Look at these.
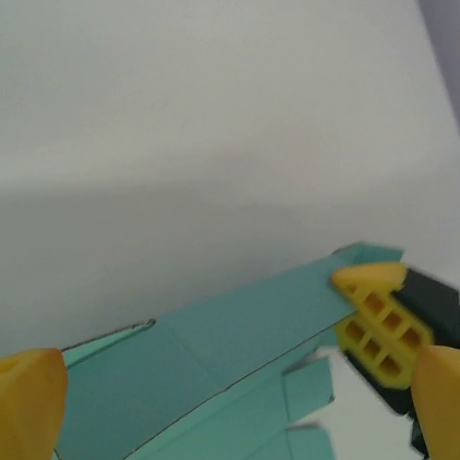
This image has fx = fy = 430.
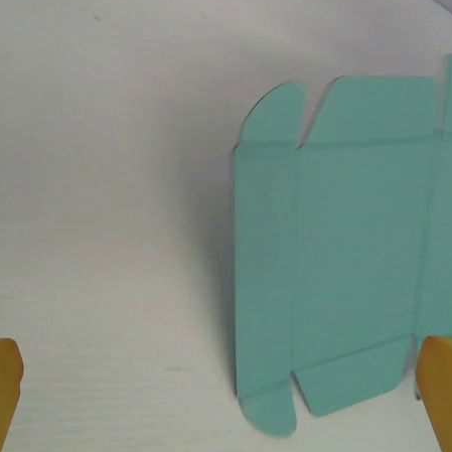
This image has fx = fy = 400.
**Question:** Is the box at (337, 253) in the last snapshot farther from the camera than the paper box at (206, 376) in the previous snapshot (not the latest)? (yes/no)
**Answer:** Yes.

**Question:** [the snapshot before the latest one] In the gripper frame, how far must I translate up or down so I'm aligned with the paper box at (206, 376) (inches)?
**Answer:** 1.9 inches down.

